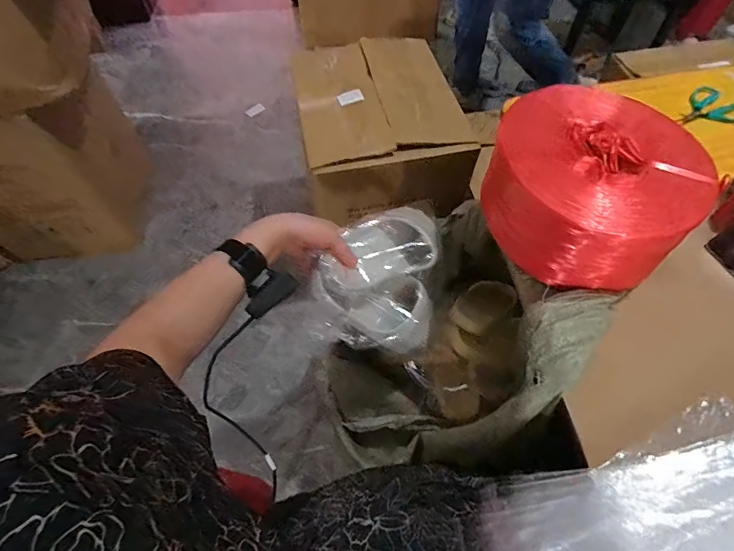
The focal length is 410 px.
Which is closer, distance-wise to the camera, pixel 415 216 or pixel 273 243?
pixel 273 243

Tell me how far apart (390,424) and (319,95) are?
76.8 centimetres

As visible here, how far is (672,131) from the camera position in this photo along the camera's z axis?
52.1 cm

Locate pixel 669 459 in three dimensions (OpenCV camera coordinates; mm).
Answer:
(311, 189, 404)

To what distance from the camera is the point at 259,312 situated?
0.505m

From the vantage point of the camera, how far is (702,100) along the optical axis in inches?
31.22

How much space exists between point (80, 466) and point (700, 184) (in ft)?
2.063

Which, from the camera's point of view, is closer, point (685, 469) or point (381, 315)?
point (685, 469)

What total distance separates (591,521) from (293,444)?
0.854 metres

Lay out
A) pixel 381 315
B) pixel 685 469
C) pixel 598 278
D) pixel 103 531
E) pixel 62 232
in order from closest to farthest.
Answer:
pixel 103 531
pixel 685 469
pixel 598 278
pixel 381 315
pixel 62 232

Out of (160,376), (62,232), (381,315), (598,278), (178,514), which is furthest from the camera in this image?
(62,232)

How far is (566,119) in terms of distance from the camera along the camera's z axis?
543 millimetres

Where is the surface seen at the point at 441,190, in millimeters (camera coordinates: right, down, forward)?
(185, -212, 1006)

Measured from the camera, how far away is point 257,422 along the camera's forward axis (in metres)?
1.144

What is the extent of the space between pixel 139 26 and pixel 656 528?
2617mm

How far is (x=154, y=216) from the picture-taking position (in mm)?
1399

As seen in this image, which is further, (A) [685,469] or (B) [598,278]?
(B) [598,278]

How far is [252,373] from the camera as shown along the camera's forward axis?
1.181 meters

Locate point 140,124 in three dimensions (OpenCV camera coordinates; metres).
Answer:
(-0.917, -0.611, 1.683)

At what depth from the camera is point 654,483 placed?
0.392m

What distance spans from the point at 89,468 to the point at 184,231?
134.5cm

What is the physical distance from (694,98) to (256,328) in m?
1.174

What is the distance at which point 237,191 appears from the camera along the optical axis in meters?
1.649
